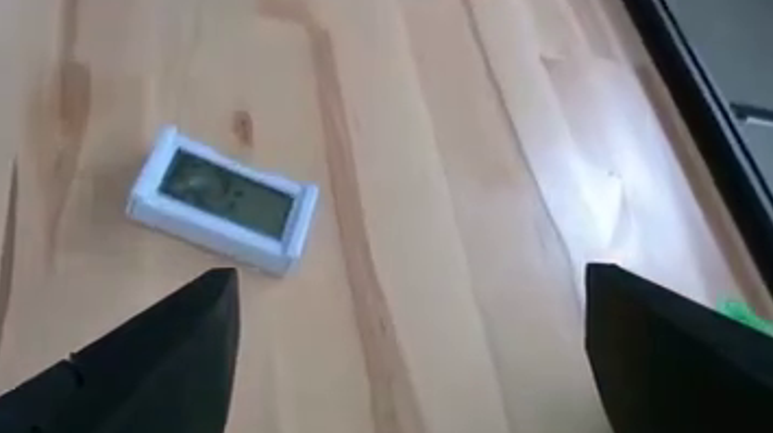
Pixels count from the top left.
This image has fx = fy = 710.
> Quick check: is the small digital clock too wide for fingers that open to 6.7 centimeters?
nope
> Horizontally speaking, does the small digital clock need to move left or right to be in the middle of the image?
right
